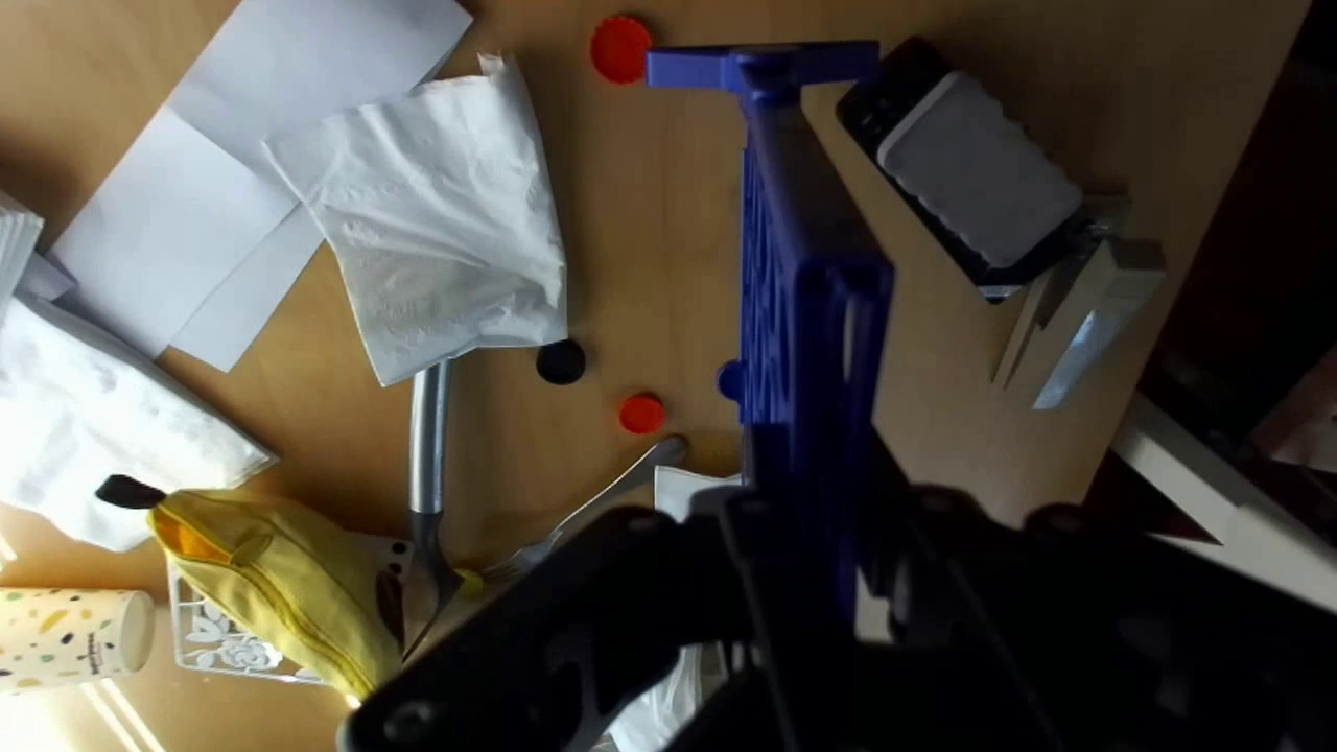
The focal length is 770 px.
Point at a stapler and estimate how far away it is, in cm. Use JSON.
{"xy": [1086, 313], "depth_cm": 43.2}
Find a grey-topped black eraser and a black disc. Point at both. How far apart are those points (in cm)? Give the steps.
Grey-topped black eraser: at (982, 172), depth ≈ 38.4 cm
Black disc: at (562, 363), depth ≈ 48.4 cm
Offset across the image ≈ 24.4 cm
Depth offset = 48.4 - 38.4 = 10.0 cm
Straight-line distance = √(offset across the image² + depth offset²) = √(24.4² + 10.0²) = 26.4 cm
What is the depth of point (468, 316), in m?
0.43
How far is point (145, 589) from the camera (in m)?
0.59
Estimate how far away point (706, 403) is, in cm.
51.6
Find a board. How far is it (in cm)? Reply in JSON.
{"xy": [835, 236], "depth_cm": 13.6}
